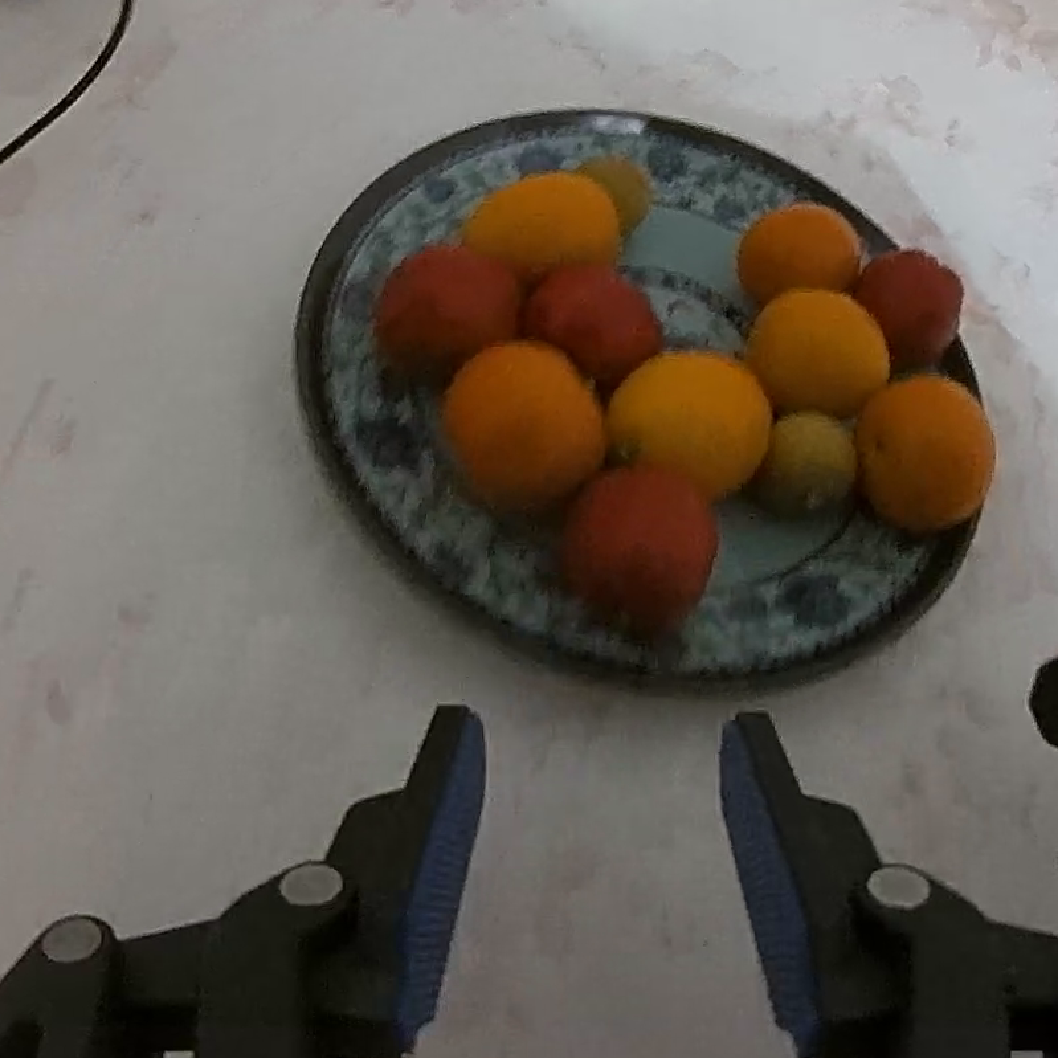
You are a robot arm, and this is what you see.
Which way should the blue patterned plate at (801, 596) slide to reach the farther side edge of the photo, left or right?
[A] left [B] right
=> [A]
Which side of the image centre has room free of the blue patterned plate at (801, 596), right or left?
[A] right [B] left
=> [B]
